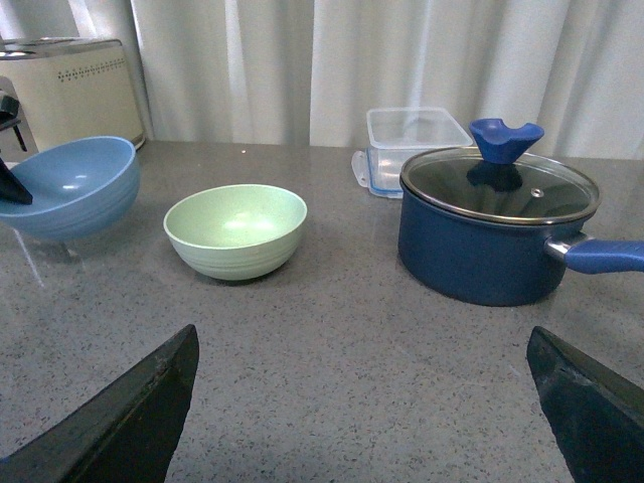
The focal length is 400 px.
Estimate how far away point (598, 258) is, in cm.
26.8
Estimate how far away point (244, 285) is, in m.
0.368
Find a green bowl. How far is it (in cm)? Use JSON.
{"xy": [235, 231], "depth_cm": 42.5}
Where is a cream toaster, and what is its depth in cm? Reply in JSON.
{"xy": [70, 85], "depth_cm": 53.9}
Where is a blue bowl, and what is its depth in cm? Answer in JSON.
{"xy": [84, 181], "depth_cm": 44.0}
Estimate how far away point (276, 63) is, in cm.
67.1
